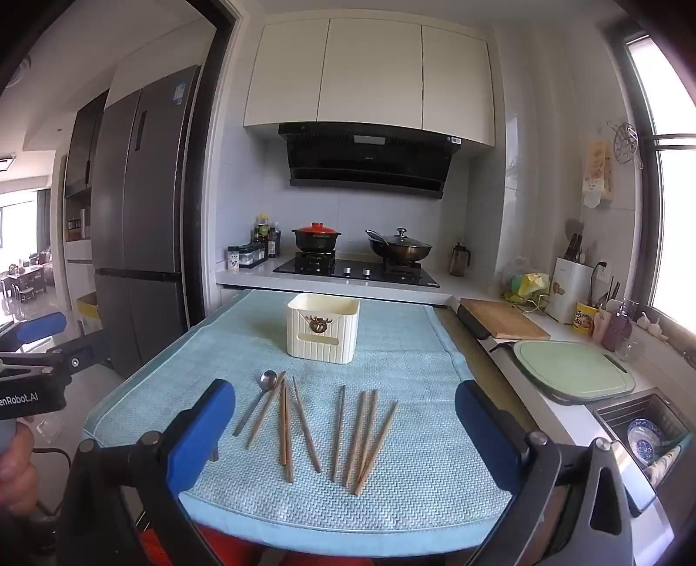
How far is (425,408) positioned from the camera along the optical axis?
47.6 cm

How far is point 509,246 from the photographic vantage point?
104.4cm

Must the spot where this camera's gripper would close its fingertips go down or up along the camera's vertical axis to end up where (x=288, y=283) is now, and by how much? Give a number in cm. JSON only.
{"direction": "up", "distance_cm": 11.2}

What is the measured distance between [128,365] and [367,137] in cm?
198.2

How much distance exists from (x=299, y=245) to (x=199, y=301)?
569 millimetres

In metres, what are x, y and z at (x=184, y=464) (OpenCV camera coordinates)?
(-0.053, 0.055, 0.065)

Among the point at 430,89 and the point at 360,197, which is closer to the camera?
the point at 430,89

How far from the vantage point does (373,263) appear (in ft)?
5.023

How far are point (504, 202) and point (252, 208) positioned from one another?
1.337 metres

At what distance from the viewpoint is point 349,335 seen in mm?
602

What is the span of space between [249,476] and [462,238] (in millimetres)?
1630

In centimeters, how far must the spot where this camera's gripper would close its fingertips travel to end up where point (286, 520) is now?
27.2

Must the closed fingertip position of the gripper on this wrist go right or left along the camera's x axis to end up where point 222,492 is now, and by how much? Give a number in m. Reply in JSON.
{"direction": "left", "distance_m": 0.163}

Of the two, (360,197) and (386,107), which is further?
(360,197)

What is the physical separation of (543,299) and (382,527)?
3.442ft

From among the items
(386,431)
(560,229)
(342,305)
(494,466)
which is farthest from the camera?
(560,229)

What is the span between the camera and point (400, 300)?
1.074 meters

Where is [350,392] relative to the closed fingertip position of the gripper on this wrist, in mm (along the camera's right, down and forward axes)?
(13, 148, 394)

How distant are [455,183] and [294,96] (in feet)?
3.479

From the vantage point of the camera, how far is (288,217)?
5.191 ft

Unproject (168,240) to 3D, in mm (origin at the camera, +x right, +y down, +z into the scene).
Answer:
(-815, -282, 1024)

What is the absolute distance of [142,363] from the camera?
1.268m

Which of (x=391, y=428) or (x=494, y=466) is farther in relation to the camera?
(x=391, y=428)

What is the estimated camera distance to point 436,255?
1.580 meters

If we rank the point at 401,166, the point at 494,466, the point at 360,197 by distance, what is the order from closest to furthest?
the point at 494,466 → the point at 401,166 → the point at 360,197

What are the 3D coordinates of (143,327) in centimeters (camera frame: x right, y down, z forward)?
(-111.7, 14.4, 118.2)

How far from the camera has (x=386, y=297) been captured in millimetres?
1078
